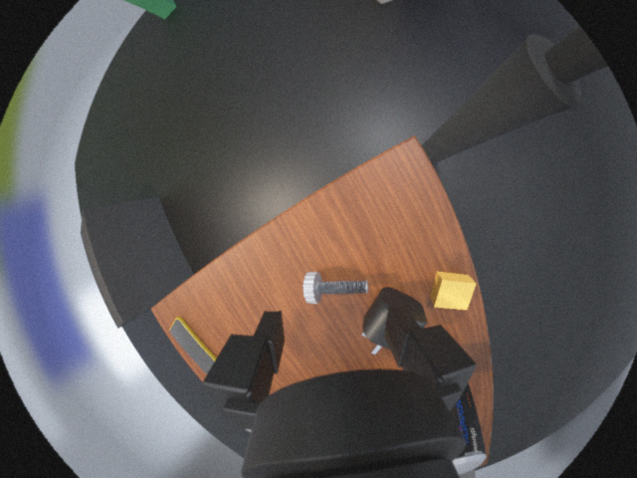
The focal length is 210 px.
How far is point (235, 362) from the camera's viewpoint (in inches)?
2.83

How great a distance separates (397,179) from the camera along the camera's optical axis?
6.26 inches

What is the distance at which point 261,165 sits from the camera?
0.969 metres

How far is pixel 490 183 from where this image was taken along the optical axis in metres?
0.693

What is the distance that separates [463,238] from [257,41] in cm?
140.2

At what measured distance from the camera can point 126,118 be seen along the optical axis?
4.076 feet

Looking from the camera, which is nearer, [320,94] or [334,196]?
[334,196]

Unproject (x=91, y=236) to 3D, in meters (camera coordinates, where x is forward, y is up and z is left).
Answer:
(0.677, 0.014, 1.276)

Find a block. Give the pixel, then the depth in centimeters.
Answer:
(452, 291), 14.8 centimeters

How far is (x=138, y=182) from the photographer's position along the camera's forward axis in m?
1.310

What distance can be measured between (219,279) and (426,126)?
36.40 inches

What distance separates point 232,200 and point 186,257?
614mm

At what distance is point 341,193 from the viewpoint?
0.572 feet

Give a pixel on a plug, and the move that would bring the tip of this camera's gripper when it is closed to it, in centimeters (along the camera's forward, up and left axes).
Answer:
[379,315], offset (2.4, -0.3, -3.6)

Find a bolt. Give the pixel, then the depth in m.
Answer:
(318, 288), 0.180 m

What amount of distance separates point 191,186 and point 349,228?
129.6 cm

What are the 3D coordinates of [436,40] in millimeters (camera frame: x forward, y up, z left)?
(572, 966, -574)

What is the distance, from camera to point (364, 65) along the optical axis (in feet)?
2.355

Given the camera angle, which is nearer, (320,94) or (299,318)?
(299,318)

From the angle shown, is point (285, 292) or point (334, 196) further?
point (285, 292)

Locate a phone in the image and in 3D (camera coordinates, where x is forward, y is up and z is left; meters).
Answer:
(192,345), at (0.291, -0.187, 0.222)
